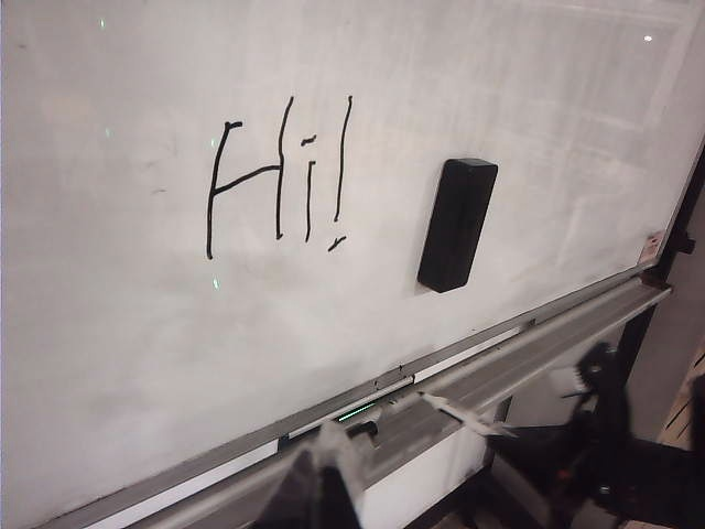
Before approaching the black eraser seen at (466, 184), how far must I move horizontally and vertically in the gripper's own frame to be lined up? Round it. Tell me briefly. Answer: Go 0.10 m right and 0.07 m down.
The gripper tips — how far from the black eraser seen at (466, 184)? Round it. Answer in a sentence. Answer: The black eraser seen at (466, 184) is located 0.37 m from the end effector's fingertips.
